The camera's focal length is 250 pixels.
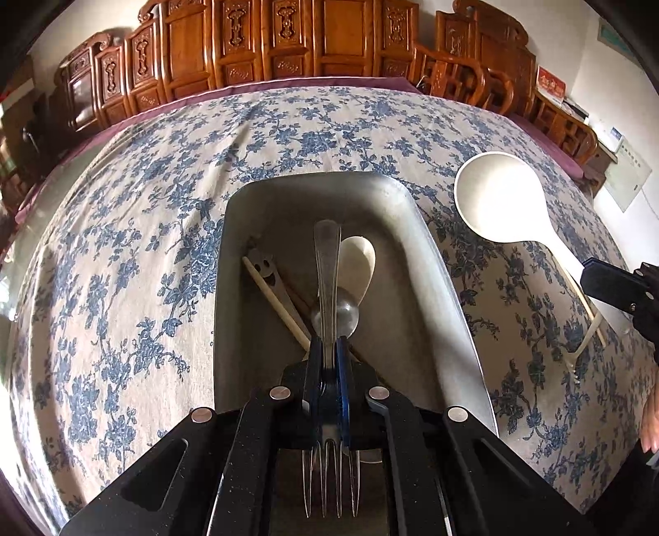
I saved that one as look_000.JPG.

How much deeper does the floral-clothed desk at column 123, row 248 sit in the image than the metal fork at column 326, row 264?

4.5 cm

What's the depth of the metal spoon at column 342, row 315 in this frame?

15.3 cm

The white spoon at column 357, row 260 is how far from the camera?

17.0 cm

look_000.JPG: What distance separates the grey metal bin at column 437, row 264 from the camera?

13.4 cm

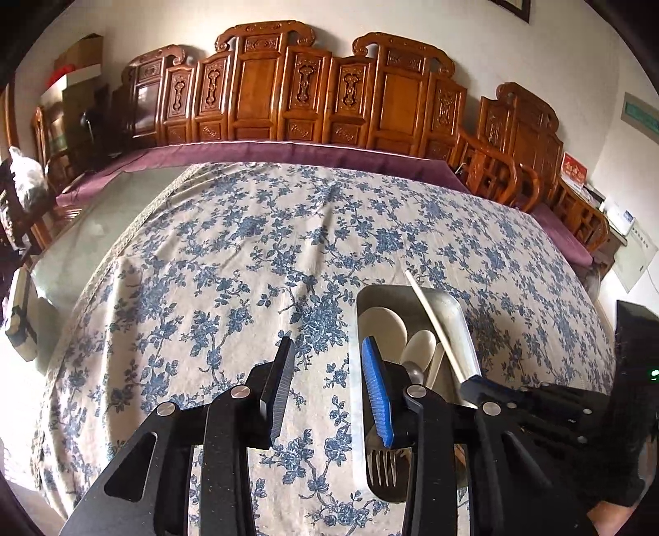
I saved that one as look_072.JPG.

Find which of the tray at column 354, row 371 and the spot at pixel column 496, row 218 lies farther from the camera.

the spot at pixel column 496, row 218

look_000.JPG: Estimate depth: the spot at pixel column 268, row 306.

17.0 cm

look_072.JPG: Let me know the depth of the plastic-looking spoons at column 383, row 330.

25.2 cm

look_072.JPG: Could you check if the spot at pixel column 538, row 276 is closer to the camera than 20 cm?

no

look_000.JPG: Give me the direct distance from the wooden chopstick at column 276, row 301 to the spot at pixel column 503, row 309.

18.3 cm

